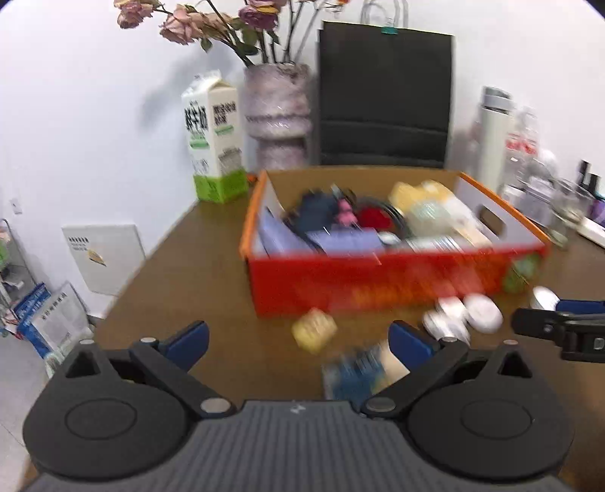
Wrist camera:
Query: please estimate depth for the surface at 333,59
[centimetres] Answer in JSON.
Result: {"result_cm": 41.3}
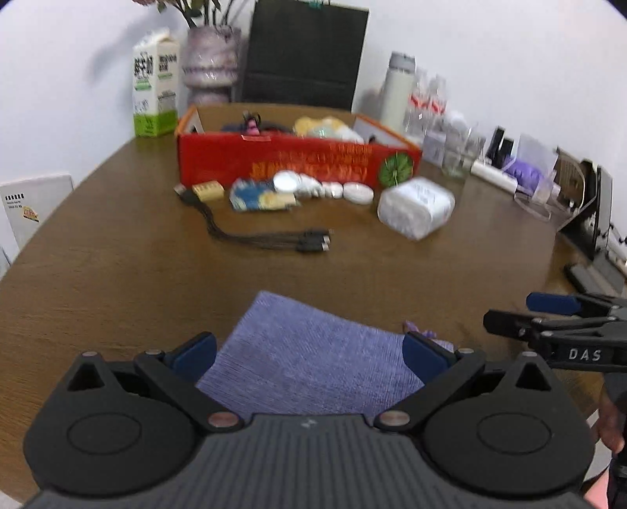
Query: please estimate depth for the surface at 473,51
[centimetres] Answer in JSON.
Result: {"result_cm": 60.1}
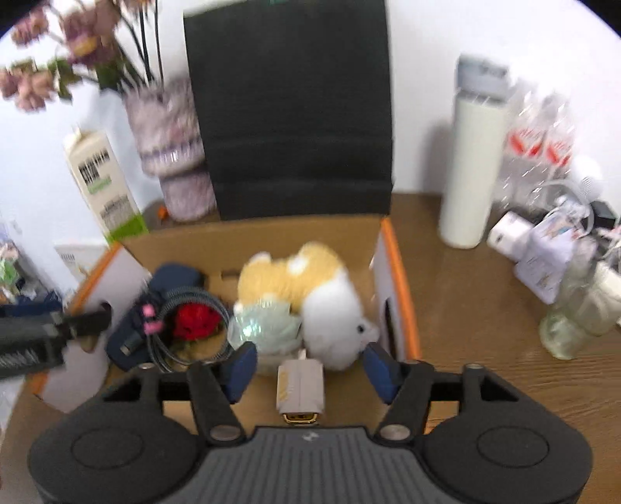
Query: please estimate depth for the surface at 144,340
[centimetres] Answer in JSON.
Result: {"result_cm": 24.0}
